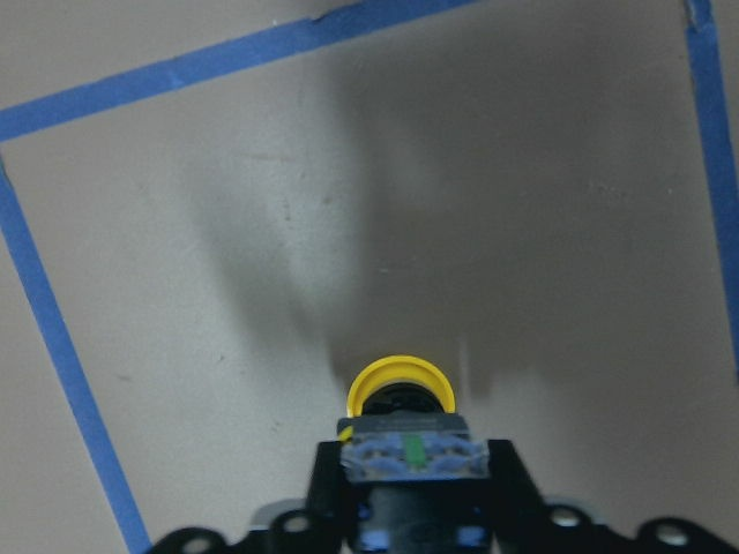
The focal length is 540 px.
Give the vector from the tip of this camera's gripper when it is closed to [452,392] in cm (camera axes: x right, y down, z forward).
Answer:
(1.6, -1.6, 3.4)

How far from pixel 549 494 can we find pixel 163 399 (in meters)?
0.151

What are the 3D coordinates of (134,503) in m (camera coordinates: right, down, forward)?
(-0.093, 0.088, 0.209)

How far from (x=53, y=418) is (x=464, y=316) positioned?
0.159 m

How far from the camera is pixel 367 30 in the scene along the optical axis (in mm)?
176

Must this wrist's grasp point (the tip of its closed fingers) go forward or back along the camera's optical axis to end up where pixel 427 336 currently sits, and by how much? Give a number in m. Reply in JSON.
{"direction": "forward", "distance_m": 0.035}

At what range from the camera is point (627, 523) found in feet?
0.686

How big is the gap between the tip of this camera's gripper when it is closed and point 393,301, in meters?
0.059

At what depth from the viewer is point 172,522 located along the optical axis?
210 millimetres

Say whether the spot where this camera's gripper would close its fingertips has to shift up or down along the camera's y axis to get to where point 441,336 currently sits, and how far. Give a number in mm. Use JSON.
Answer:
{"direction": "up", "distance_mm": 37}

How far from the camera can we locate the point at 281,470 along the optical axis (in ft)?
0.676

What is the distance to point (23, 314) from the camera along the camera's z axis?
0.195 metres

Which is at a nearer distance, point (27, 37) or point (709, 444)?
point (27, 37)

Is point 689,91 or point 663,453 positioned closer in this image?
point 689,91

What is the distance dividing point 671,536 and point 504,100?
135 millimetres

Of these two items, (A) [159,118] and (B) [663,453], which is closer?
(A) [159,118]

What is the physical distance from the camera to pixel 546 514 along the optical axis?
113 mm

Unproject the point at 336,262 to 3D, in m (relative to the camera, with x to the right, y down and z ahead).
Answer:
(-0.013, -0.006, 0.191)

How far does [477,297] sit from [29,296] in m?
0.162

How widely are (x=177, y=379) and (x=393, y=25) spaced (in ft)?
0.479

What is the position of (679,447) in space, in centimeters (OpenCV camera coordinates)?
(11.7, 6.4, 20.3)

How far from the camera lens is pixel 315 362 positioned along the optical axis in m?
0.198

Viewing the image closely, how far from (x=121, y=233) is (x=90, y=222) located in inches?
0.45

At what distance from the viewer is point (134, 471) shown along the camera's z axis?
0.206 meters

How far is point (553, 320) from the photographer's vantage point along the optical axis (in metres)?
0.194
